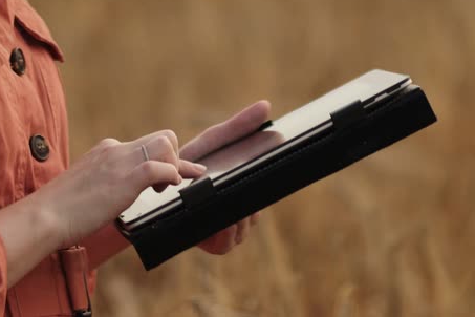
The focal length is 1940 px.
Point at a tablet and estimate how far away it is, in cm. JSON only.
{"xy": [267, 142], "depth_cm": 147.6}
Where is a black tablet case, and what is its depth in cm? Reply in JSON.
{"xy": [282, 173], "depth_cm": 142.1}
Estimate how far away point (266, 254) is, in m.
2.111
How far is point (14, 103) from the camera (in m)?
1.447
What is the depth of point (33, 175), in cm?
146.2
